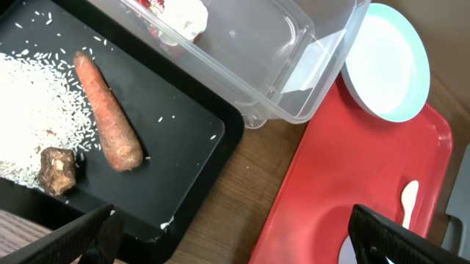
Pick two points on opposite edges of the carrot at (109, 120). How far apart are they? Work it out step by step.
Physical size ≈ 12.9 cm
Edge pixels: (78, 51), (131, 169)
Size in pixels = √((131 − 78)² + (169 − 51)²) = 129 px
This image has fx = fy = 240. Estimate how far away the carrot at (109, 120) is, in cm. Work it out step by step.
Distance = focal length × physical size / size in pixels = 240 × 12.9 / 129 = 24.0 cm
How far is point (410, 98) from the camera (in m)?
0.39
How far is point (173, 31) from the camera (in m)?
0.18
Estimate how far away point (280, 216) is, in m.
0.33
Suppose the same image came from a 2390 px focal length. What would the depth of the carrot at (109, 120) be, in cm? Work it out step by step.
Distance = focal length × physical size / size in pixels = 2390 × 12.9 / 129 = 239.0 cm
